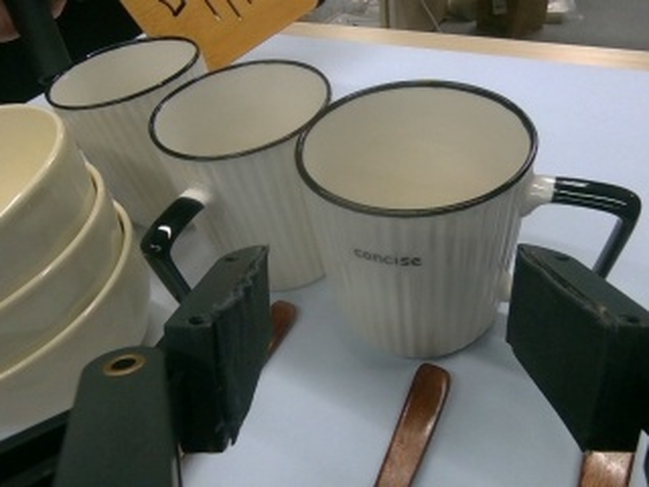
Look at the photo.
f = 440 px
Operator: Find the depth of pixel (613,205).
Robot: About 144 millimetres.
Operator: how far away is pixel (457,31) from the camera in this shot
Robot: About 1973 millimetres.
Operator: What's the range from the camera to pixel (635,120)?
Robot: About 301 millimetres.
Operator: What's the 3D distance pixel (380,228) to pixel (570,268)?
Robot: About 67 millimetres.
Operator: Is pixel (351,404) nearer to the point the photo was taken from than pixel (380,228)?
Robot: No.
